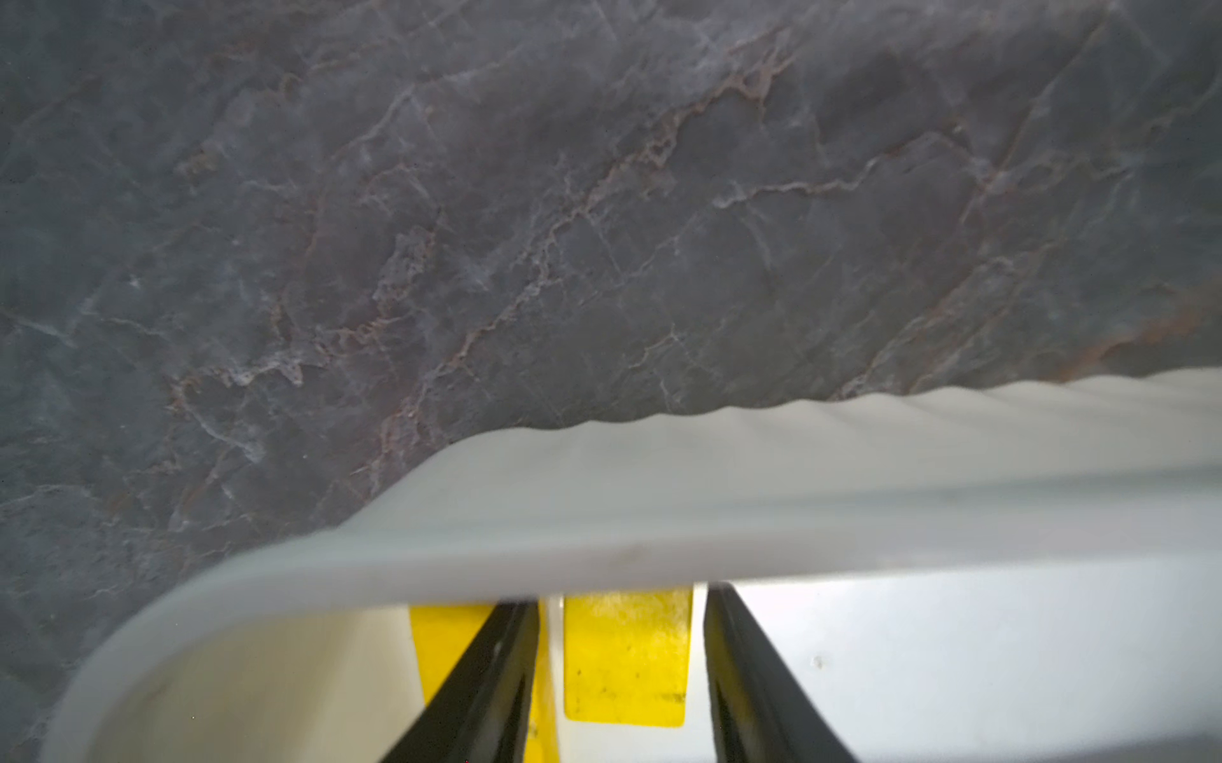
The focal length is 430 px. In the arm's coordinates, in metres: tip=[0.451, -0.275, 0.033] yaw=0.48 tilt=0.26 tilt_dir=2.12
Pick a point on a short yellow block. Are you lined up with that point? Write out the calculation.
Short yellow block: pixel (625, 660)
Where the gripper would land: (617, 558)
Gap right in the image ≈ 0.002 m
Gap up in the image ≈ -0.020 m
Image right, in the arm's axes = (cos(yaw), sin(yaw)) = (cos(0.48), sin(0.48)) = (0.887, 0.462)
Image up, in the arm's axes = (-sin(yaw), cos(yaw)) = (-0.462, 0.887)
Move = gap right * image right + gap up * image up = 0.002 * (0.887, 0.462) + (-0.020) * (-0.462, 0.887) = (0.011, -0.017) m
Goal = tip + move = (0.451, -0.275) + (0.011, -0.017) = (0.462, -0.292) m
Distance to move = sqrt(0.011^2 + (-0.017)^2) = 0.02025 m
Lined up (within 0.02 m)? 0.02025 >= 0.02, so no
